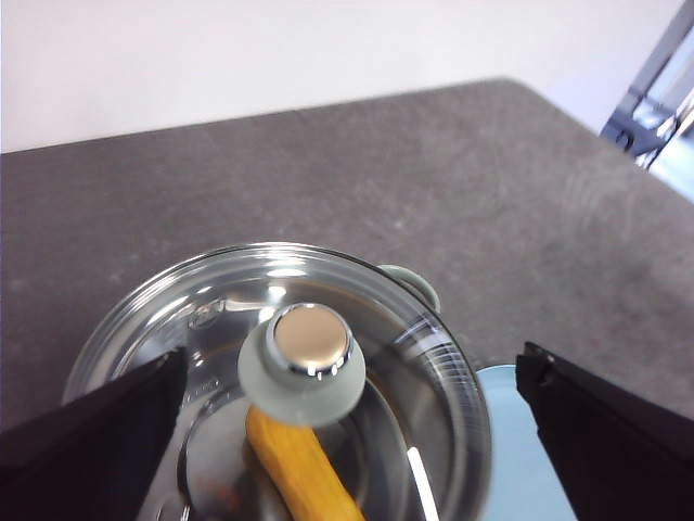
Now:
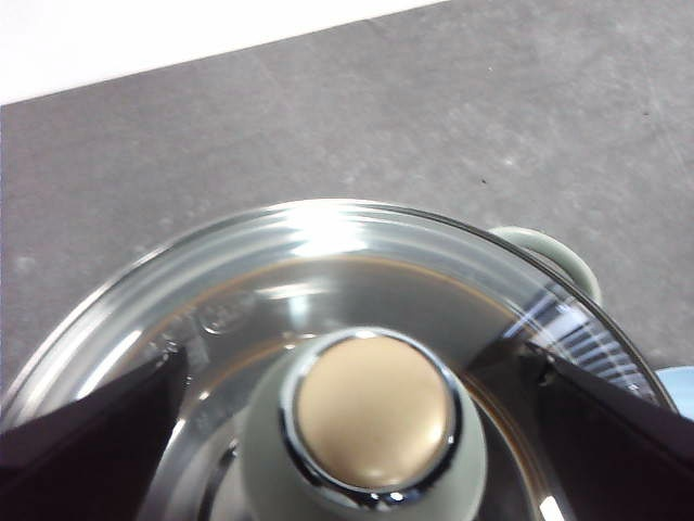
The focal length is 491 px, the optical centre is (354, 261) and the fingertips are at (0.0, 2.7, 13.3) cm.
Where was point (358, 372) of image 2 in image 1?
[304, 322]
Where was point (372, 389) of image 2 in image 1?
[310, 329]
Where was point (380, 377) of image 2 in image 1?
[314, 324]
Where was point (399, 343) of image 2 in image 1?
[324, 310]
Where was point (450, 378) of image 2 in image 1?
[348, 330]
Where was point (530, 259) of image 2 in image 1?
[402, 285]
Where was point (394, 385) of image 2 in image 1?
[320, 329]
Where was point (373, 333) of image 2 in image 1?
[313, 305]
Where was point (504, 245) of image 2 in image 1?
[387, 275]
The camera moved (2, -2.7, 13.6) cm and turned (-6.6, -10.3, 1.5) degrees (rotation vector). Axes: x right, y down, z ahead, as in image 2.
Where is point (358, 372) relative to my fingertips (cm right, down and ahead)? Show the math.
In image 1: (304, 322)
Lens distortion: small
Without the rotation = (304, 322) rotated by (6.6, 10.3, -1.5) degrees = (394, 265)
Parallax in y = 265 − 372 = -107 px
Pixels from centre = 265 − 261 = 4 px
Depth = (focal length × move down − pixels from centre × move ahead) ÷ parallax = (491 × (-2.7) − 4 × 13.6) ÷ (-107) = (-1325.7 − 54.4) ÷ (-107) = -1380.1 ÷ (-107) = 12.9 cm
Right of the camera = (x − centre x) × depth ÷ focal length = (358 − 354) × 12.9 ÷ 491 = 0.1 cm
Down from the camera = (y − centre y) × depth ÷ focal length = (372 − 261) × 12.9 ÷ 491 = 2.9 cm
From the fingertips = (right, down, depth) − fingertips = (0.1, 2.9, 12.9) − (0.0, 2.7, 13.3) = (0.1, 0.2, -0.4) cm
Would the fingertips close on that exact spot? yes
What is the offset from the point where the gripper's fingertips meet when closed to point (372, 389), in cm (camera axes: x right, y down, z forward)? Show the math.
In image 1: (310, 329)
Lens distortion: small
Without the rotation = (310, 329) rotated by (6.6, 10.3, -1.5) degrees = (400, 272)
Parallax in y = 272 − 389 = -117 px
Pixels from centre = 272 − 261 = 11 px
Depth = (focal length × move down − pixels from centre × move ahead) ÷ parallax = (491 × (-2.7) − 11 × 13.6) ÷ (-117) = (-1325.7 − 149.6) ÷ (-117) = -1475.3 ÷ (-117) = 12.6 cm
Right of the camera = (x − centre x) × depth ÷ focal length = (372 − 354) × 12.6 ÷ 491 = 0.5 cm
Down from the camera = (y − centre y) × depth ÷ focal length = (389 − 261) × 12.6 ÷ 491 = 3.3 cm
From the fingertips = (right, down, depth) − fingertips = (0.5, 3.3, 12.6) − (0.0, 2.7, 13.3) = (0.5, 0.6, -0.7) cm
Would the fingertips close on that exact spot? yes
